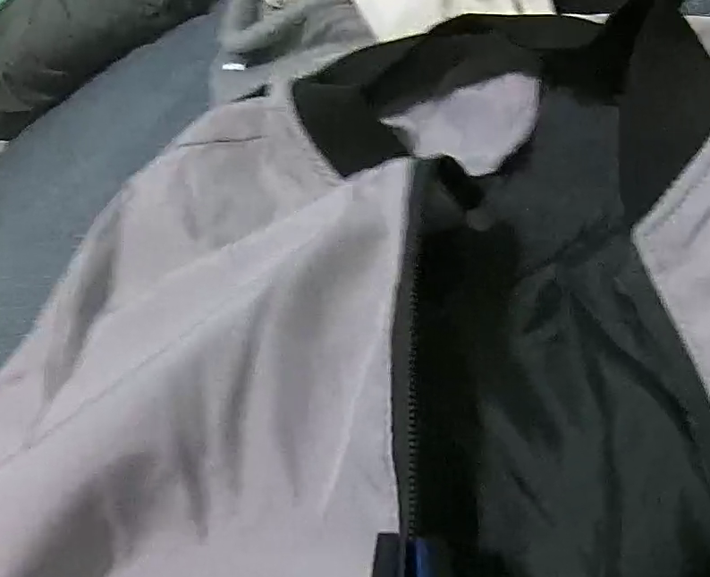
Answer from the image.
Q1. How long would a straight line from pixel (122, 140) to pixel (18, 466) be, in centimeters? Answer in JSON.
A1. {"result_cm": 37.6}

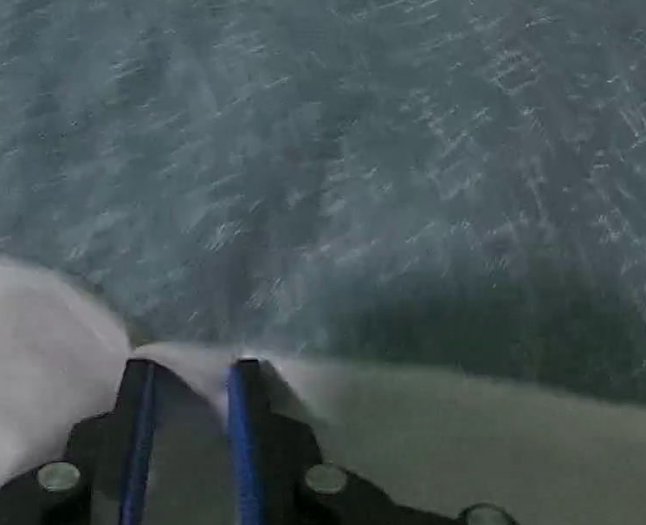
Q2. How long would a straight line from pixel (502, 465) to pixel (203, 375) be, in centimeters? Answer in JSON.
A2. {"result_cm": 6.8}

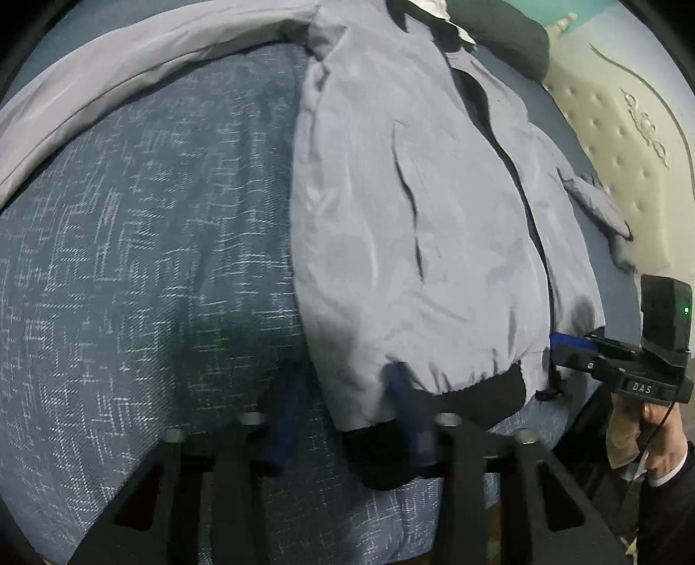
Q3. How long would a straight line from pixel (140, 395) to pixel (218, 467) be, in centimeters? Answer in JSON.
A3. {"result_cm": 5.0}

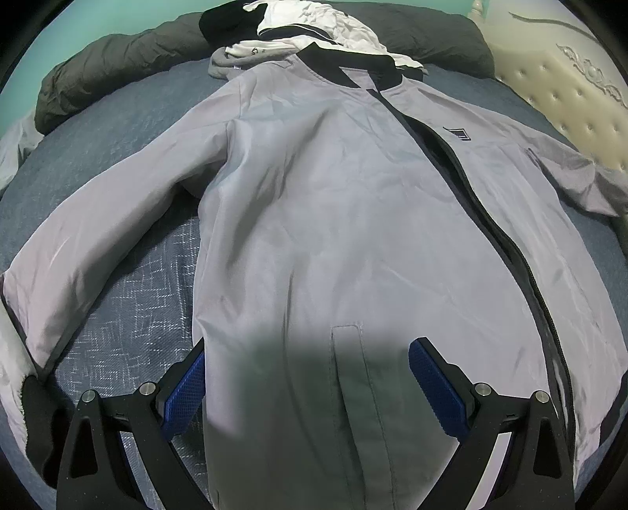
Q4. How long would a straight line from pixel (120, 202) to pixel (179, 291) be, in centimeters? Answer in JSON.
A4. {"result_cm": 7.4}

